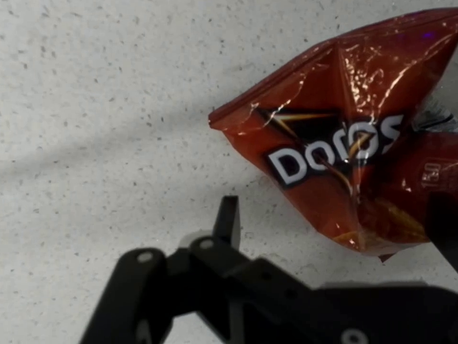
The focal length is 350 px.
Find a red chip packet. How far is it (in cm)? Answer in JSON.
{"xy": [318, 127], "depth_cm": 15.2}
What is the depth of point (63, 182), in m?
0.206
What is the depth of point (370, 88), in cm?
14.0
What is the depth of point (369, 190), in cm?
15.5
